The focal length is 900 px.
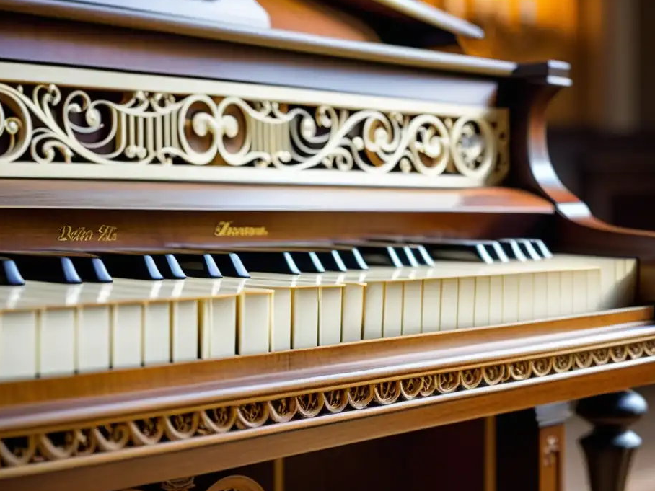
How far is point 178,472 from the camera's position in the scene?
3.37 ft

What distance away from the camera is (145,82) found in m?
1.46

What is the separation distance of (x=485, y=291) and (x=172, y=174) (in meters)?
0.54

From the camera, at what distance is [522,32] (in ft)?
19.3

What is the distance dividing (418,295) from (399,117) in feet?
2.10

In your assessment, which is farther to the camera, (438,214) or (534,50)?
(534,50)

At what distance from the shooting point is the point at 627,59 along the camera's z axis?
5.72m

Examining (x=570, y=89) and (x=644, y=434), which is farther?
(x=570, y=89)

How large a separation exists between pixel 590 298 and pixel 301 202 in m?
0.54

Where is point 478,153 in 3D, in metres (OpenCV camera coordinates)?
(0.34, -0.20, 2.01)

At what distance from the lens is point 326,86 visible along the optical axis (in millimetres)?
1724

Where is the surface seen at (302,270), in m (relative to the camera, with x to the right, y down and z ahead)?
(-0.04, 0.04, 1.35)

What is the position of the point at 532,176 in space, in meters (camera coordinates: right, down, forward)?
(0.46, -0.16, 2.02)

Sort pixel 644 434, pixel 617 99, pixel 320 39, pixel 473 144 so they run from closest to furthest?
pixel 320 39 < pixel 473 144 < pixel 644 434 < pixel 617 99

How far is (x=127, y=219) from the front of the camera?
140 cm

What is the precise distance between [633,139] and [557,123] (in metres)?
1.07

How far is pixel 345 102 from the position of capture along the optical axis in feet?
5.77

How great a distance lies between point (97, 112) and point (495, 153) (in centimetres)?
97

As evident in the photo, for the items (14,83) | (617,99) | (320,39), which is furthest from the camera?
(617,99)

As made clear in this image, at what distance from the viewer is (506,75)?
2031 mm

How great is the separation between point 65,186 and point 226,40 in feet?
1.31

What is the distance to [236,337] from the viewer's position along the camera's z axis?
108 centimetres

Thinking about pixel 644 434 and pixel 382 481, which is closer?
pixel 382 481
